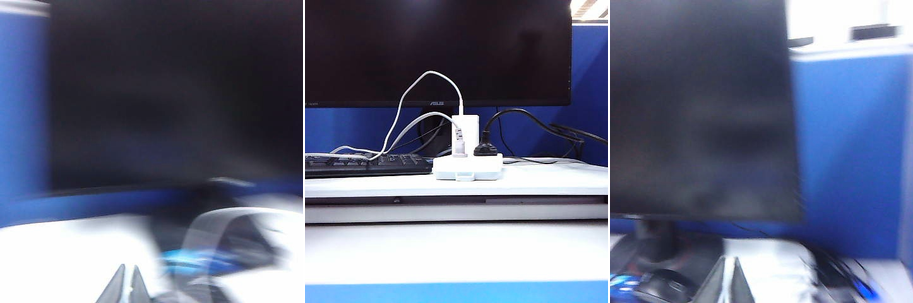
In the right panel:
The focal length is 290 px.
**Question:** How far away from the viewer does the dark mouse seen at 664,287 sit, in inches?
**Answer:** 19.4in.

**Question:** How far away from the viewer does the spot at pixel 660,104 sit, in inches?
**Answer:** 16.9in.

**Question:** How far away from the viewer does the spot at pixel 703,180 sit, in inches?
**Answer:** 18.5in.

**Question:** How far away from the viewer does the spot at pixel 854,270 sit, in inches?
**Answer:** 24.1in.

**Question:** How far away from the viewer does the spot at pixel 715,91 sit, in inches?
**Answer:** 16.0in.

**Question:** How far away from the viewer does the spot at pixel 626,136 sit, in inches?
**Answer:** 18.2in.

